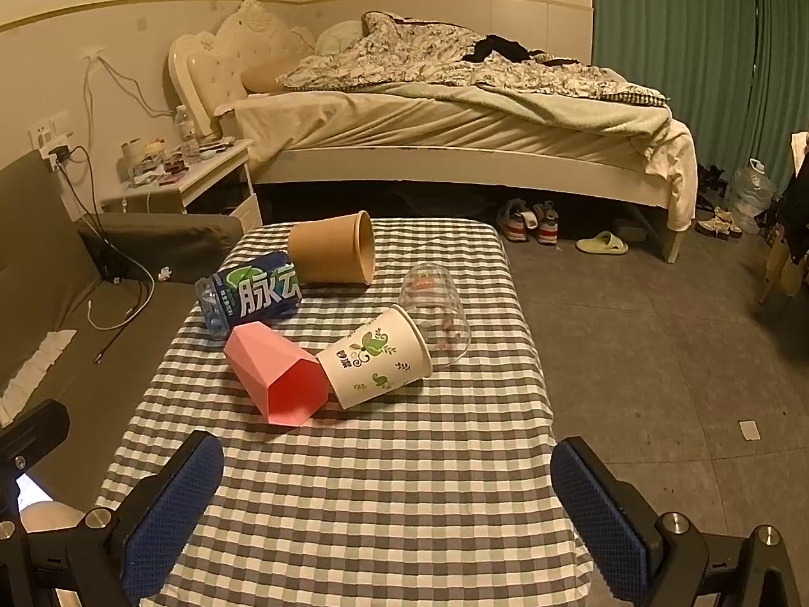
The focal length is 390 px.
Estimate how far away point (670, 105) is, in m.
2.072
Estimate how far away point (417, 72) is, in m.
1.278
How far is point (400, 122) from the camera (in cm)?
129.2
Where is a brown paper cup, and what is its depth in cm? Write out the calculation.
Position in the image: (326, 249)
Edge pixels: (288, 252), (373, 247)
Size in pixels = √((373 − 288)² + (252 − 247)²) = 85 px
Actual size ≈ 10.2 cm
Distance from the camera = focal length × actual size ÷ size in pixels = 390 × 10.2 ÷ 85 = 46.8 cm
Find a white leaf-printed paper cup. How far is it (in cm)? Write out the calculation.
Position in the image: (383, 356)
Edge pixels: (329, 380), (421, 335)
Size in pixels = √((421 − 329)² + (380 − 335)²) = 102 px
Actual size ≈ 8.1 cm
Distance from the camera = focal length × actual size ÷ size in pixels = 390 × 8.1 ÷ 102 = 31.0 cm
